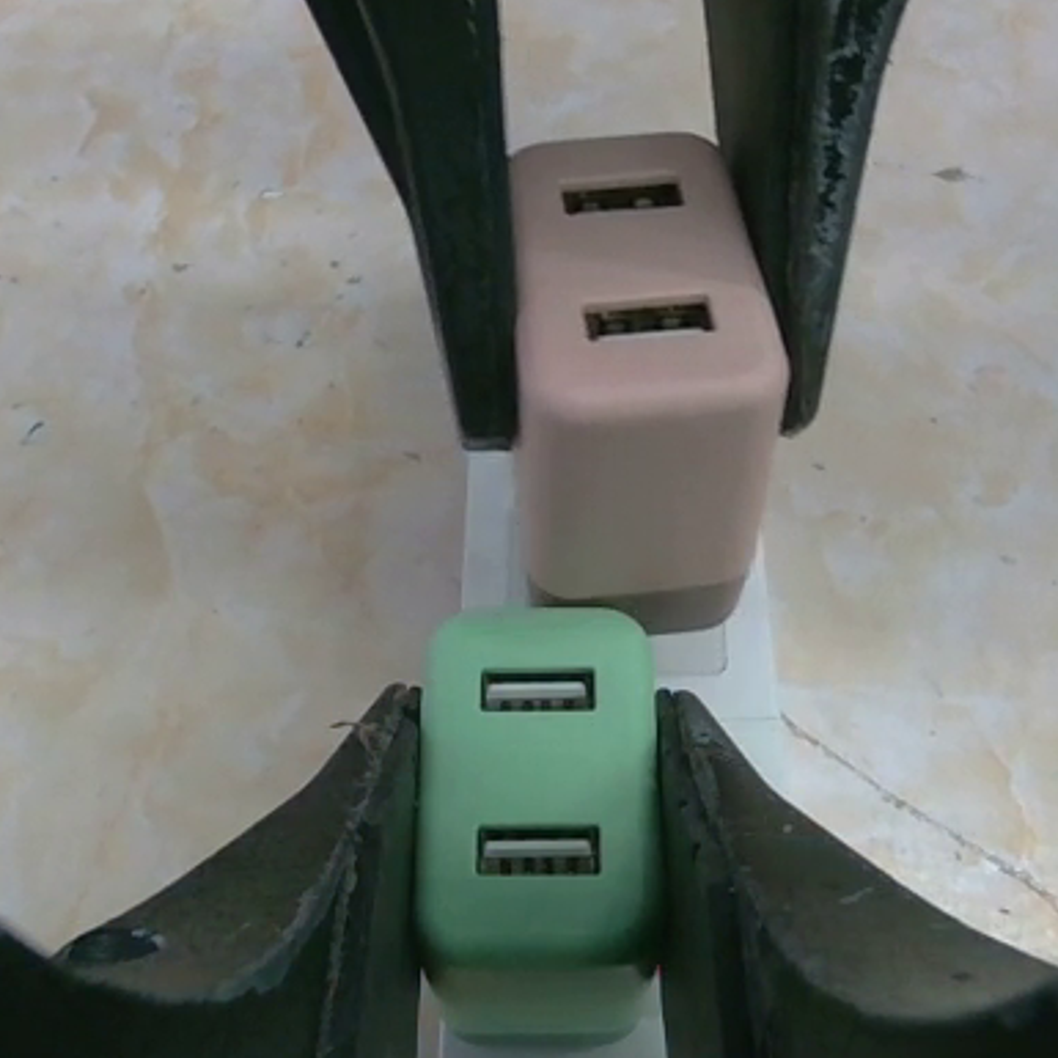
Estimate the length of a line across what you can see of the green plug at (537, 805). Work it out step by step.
Actual size ≈ 4.8 cm
Edges: (537, 611), (537, 1042)
Apparent size = 1042 - 611 = 431 px
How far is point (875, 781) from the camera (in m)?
0.201
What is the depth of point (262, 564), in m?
0.234
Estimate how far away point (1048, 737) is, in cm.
20.3
